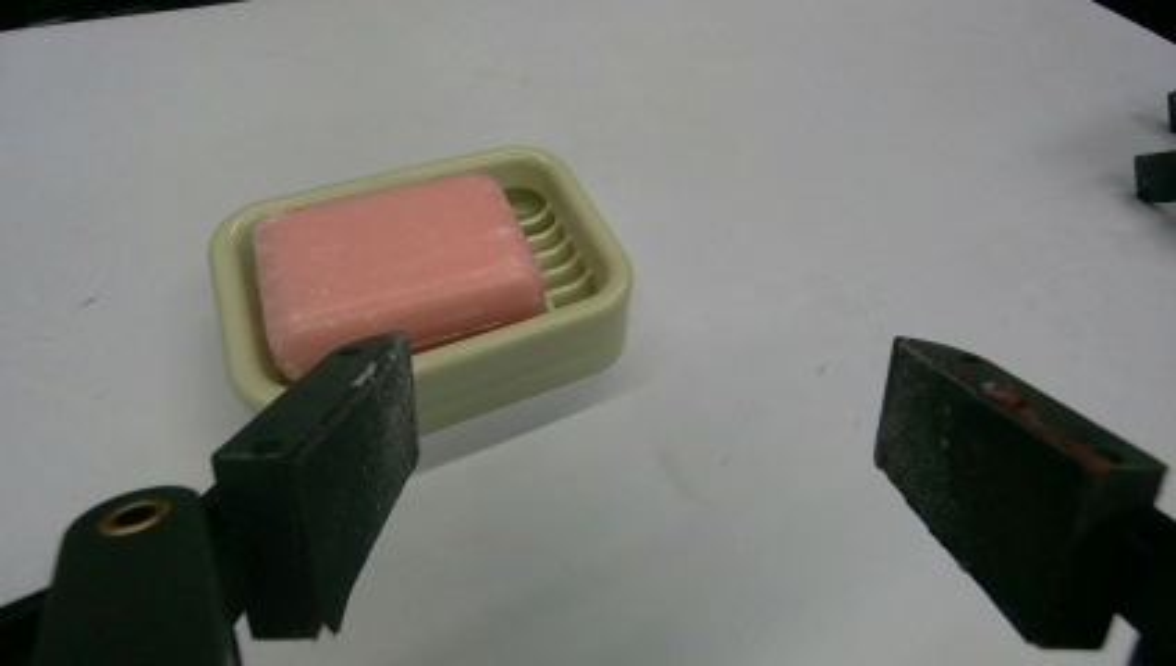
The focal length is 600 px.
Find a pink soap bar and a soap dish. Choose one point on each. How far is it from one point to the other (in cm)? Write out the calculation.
Pink soap bar: at (406, 256), depth ≈ 17.2 cm
Soap dish: at (500, 367), depth ≈ 18.1 cm
Offset across the image ≈ 4.1 cm
Depth offset = 18.1 - 17.2 = 0.9 cm
Distance = sqrt(offset across the image^2 + depth offset^2) = sqrt(4.1^2 + 0.9^2) = 4.2 cm
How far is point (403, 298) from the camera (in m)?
0.166
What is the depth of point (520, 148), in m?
0.225
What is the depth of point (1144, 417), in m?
0.221
